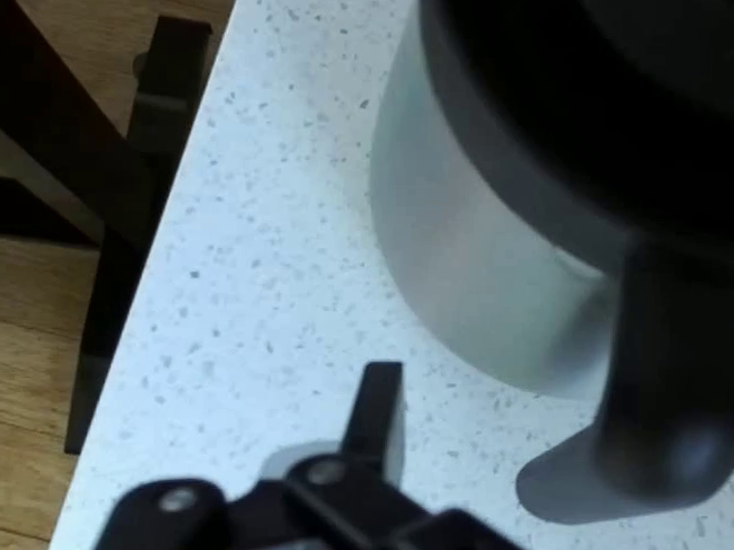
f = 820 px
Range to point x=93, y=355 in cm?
115.1 centimeters.
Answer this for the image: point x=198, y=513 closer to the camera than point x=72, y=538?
Yes.
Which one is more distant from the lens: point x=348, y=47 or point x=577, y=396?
Point x=348, y=47.
